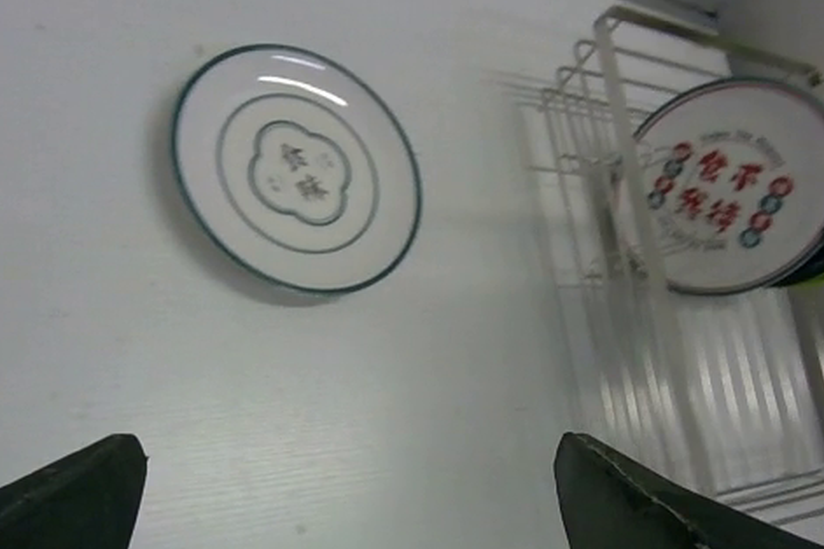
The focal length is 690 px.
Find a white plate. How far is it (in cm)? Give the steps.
Position in the image: (291, 154)
Edges: (199, 71), (394, 267)
Span in the image = √((394 − 199)² + (267 − 71)²) = 276 px
Actual span ≈ 17.7 cm
Depth = focal length × actual span / span in the image = 690 × 17.7 / 276 = 44.2 cm
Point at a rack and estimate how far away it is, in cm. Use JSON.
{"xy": [726, 390], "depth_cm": 63.7}
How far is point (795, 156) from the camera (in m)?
0.514
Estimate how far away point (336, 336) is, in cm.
45.2
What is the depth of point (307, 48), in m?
0.493
